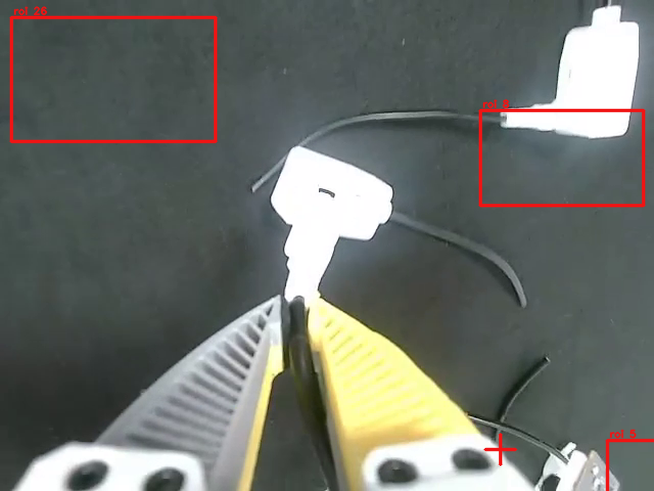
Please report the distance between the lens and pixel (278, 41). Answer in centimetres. 19.7 cm
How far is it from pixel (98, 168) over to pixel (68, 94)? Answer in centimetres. 3.0 cm
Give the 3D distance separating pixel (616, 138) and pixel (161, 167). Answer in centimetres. 25.4 cm
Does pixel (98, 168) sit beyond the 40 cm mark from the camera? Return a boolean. false
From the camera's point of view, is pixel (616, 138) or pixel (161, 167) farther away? pixel (616, 138)
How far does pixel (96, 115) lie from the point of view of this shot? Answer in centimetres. 18.5 cm
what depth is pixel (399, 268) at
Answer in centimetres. 26.2 cm
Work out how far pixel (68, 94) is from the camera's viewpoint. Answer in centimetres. 18.0 cm
